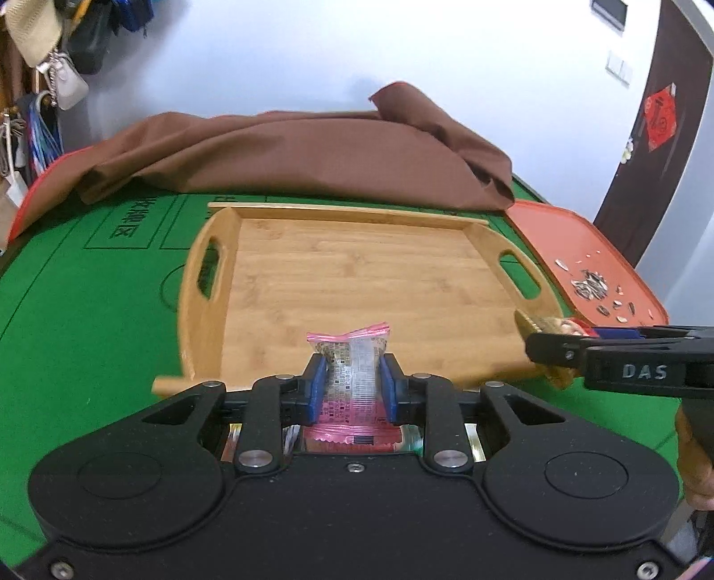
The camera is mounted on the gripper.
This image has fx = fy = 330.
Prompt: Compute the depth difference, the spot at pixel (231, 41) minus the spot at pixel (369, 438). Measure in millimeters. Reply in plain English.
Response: By about 575 millimetres.

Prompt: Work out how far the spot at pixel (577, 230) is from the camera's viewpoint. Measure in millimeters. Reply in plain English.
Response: It's roughly 574 millimetres from the lens.

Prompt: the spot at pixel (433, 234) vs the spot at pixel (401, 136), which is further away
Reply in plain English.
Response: The more distant is the spot at pixel (401, 136).

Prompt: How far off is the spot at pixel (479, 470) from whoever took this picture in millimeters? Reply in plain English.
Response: The spot at pixel (479, 470) sits about 56 millimetres away.

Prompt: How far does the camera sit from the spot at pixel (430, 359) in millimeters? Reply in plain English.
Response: Somewhere near 267 millimetres.

